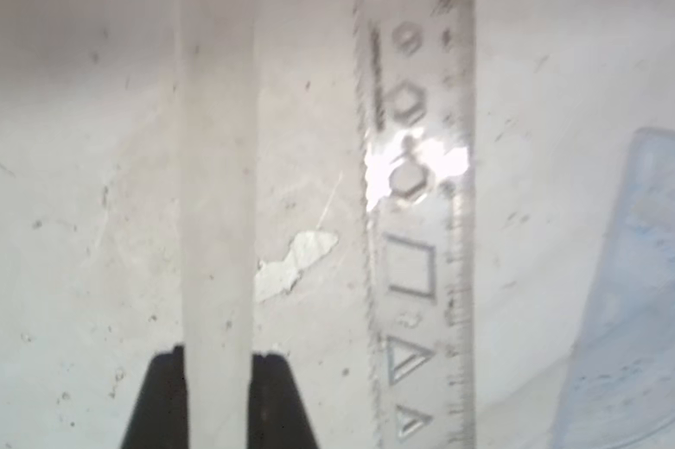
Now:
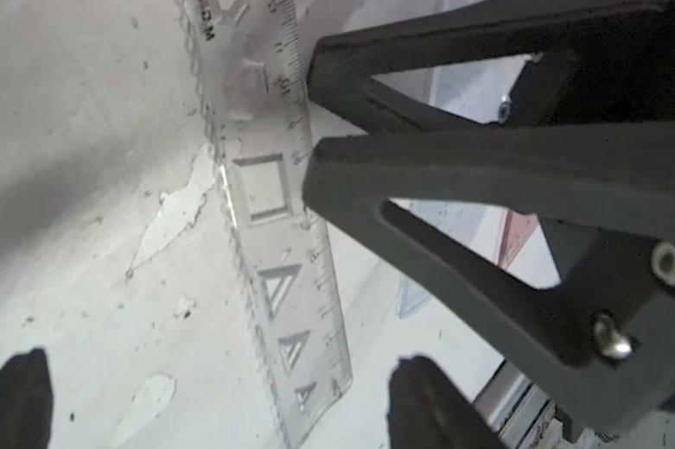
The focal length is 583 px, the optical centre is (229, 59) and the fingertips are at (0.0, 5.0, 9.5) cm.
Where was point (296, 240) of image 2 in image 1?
[433, 328]
